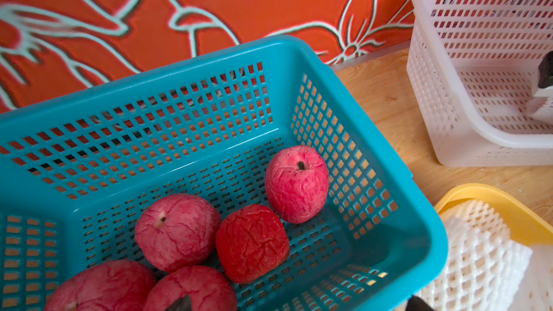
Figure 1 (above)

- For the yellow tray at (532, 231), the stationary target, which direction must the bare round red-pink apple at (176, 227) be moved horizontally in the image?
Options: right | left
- right
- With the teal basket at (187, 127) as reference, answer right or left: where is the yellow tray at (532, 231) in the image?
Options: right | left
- right
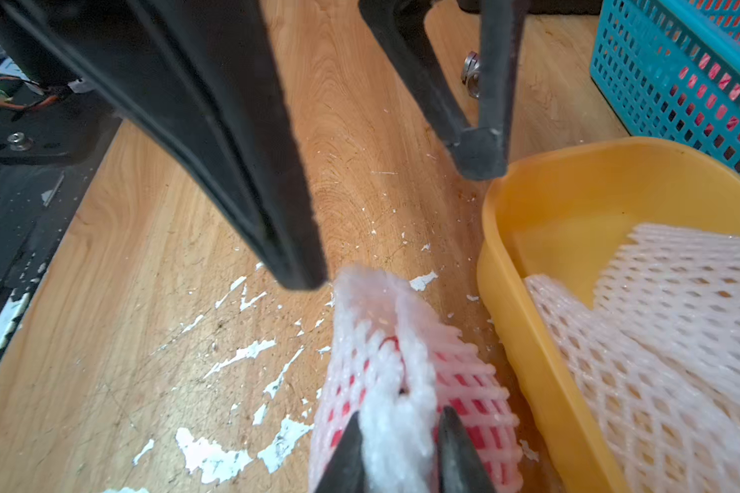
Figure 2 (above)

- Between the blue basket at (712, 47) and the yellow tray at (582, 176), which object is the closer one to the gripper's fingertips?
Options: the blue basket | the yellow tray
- the yellow tray
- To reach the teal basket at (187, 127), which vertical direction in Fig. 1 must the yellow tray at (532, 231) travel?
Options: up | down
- up
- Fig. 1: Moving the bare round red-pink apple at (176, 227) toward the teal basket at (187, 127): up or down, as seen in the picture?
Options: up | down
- up
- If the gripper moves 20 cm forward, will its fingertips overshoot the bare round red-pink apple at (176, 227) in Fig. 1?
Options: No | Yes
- Yes
